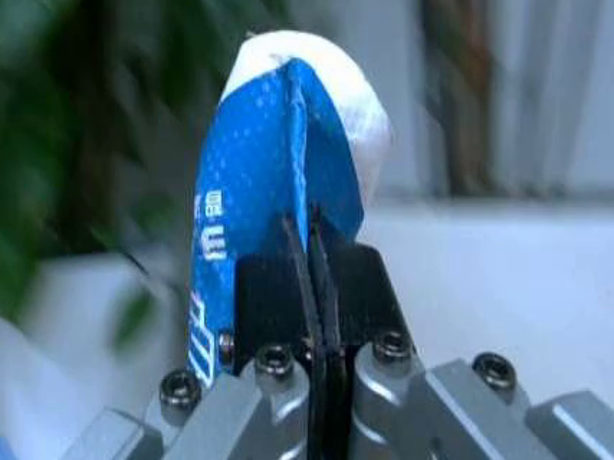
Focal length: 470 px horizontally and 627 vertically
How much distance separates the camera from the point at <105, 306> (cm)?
~78.8 centimetres
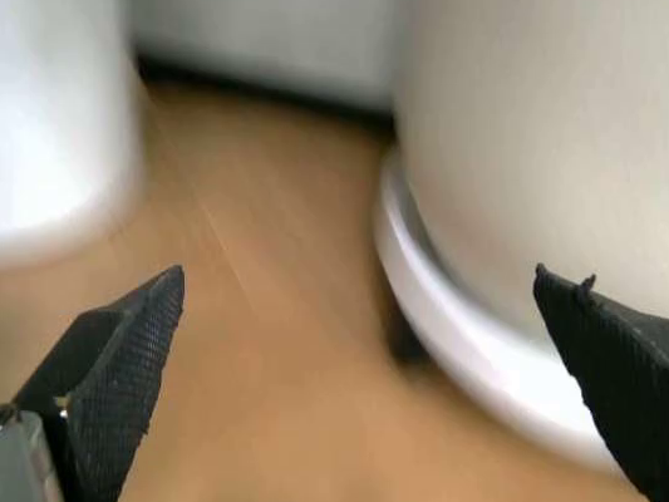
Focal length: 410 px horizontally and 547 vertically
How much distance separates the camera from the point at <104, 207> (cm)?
~57.7 centimetres
